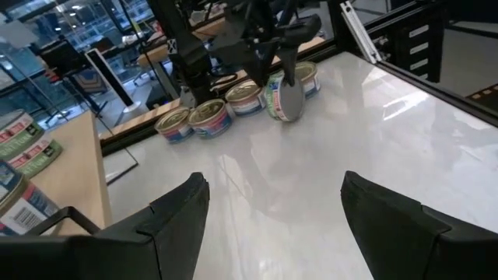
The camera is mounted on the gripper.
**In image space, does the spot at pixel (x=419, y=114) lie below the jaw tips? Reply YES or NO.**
NO

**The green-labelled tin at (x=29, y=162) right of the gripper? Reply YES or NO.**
NO

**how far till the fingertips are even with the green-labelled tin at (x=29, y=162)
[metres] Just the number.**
0.177

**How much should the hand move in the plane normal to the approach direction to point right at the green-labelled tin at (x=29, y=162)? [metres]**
left by 0.278, down by 0.070

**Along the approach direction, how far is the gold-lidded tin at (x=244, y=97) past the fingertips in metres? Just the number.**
0.408

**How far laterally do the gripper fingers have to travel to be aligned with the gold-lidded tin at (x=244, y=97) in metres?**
left by 0.025

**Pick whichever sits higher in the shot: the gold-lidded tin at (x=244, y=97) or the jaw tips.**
the gold-lidded tin at (x=244, y=97)

